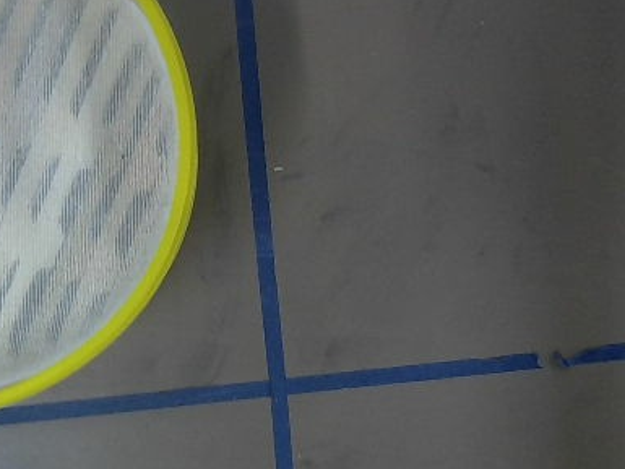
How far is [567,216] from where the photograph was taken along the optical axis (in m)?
0.447

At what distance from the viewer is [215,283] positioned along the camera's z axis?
41.9cm

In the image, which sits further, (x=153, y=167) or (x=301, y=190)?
(x=301, y=190)

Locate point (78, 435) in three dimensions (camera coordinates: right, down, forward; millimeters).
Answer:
(-132, 114, 410)

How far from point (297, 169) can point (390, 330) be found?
0.106 m

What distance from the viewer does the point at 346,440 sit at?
43.2cm

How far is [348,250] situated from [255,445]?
124mm

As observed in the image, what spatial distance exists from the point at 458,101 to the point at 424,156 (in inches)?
1.43

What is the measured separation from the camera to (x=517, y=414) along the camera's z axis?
1.466 feet

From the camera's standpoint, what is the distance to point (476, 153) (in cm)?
43.9

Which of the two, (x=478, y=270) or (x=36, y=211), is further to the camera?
(x=478, y=270)

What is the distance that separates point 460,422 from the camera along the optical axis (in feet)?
1.450

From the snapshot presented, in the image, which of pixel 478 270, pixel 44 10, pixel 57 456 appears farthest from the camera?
pixel 478 270

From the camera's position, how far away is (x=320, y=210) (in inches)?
16.78

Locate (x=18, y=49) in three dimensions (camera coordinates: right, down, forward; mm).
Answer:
(-127, -80, 319)

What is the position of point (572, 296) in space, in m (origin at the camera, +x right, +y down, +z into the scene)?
(0.150, 0.036, 0.449)

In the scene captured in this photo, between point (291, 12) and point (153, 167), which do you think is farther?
point (291, 12)

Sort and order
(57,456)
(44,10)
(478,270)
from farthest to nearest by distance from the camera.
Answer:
(478,270)
(57,456)
(44,10)

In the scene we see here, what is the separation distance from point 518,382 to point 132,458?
22.8 cm

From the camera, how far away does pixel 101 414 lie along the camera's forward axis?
411 mm

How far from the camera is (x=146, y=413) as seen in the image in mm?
415

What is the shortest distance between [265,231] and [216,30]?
114 millimetres

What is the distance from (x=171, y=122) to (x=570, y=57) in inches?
9.70
